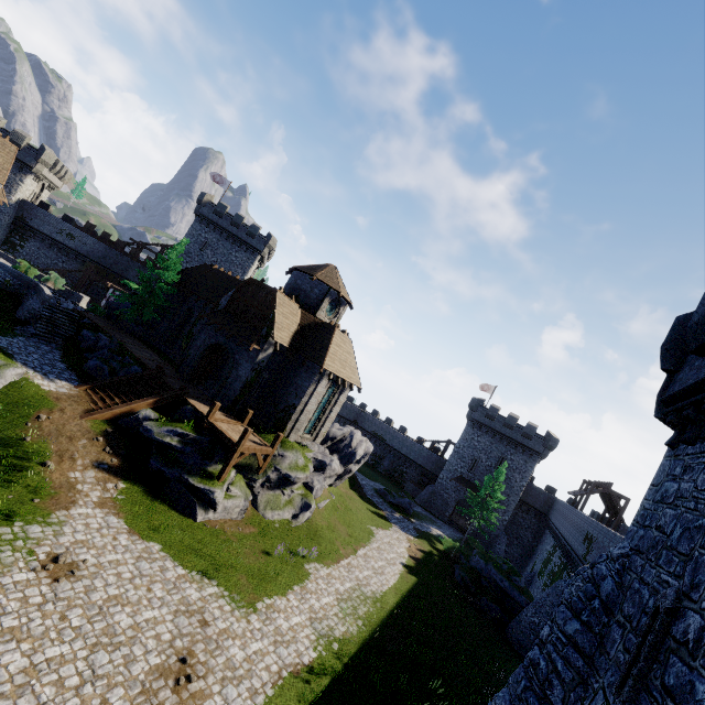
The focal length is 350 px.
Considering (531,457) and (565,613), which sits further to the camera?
(531,457)

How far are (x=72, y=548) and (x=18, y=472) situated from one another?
4545mm

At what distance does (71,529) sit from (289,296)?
780 inches

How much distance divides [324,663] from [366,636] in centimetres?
362

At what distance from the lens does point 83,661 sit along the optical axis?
9.47 m

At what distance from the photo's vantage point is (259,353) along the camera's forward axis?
78.4 ft

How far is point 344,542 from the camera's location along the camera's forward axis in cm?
2447

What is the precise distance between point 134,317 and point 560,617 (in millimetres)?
33814

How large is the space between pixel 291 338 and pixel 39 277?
97.4ft

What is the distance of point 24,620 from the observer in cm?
964

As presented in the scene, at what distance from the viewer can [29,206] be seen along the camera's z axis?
4469 centimetres

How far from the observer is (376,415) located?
64312mm

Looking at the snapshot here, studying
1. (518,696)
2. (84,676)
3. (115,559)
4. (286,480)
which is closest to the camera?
(518,696)

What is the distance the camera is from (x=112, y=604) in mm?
11414

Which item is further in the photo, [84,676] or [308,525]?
[308,525]

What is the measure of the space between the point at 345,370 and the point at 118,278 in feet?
132

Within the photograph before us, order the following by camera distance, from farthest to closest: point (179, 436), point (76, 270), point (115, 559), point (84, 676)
1. point (76, 270)
2. point (179, 436)
3. point (115, 559)
4. point (84, 676)

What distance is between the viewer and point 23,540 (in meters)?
11.8

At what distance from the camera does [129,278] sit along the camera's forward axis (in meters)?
49.2

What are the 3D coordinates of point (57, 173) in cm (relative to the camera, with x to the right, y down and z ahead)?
(-3968, -2411, 4747)

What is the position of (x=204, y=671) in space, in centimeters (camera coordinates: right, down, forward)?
(-461, 992, 1096)

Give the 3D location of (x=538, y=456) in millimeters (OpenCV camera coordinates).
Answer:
(24255, 13603, 46062)

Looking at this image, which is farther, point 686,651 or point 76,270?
point 76,270
